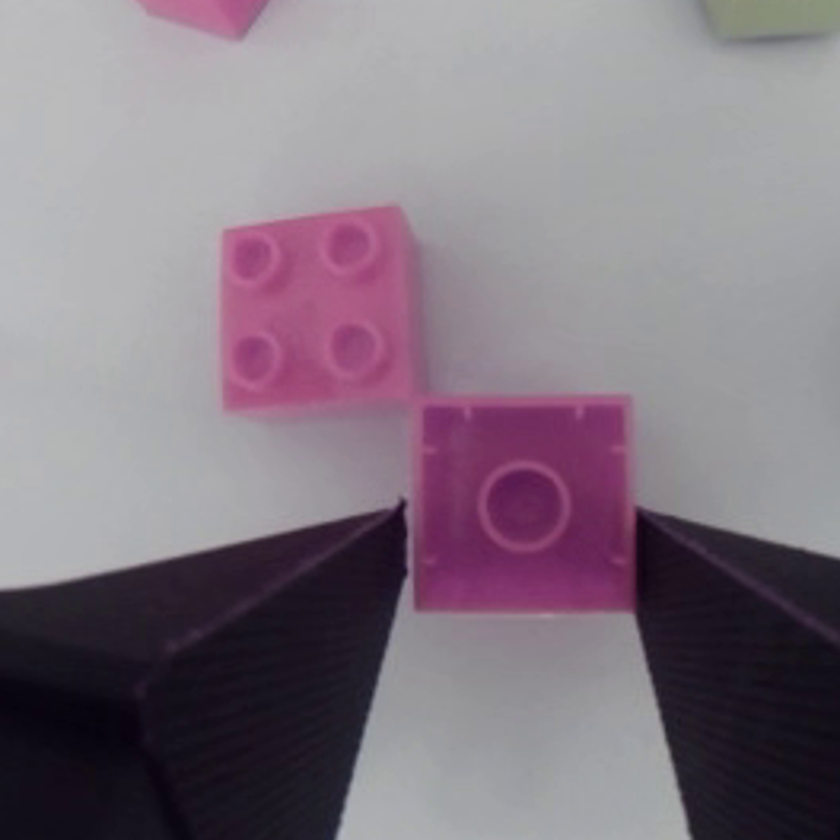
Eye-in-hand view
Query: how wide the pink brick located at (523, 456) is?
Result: Roughly 0.037 metres.
